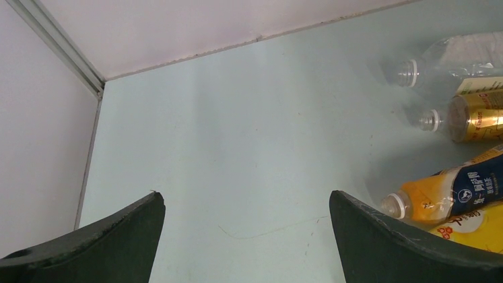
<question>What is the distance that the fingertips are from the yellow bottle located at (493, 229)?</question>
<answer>About 30.5 centimetres</answer>
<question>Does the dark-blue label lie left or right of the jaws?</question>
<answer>Right</answer>
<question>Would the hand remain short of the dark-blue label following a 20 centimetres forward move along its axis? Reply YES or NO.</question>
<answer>NO</answer>
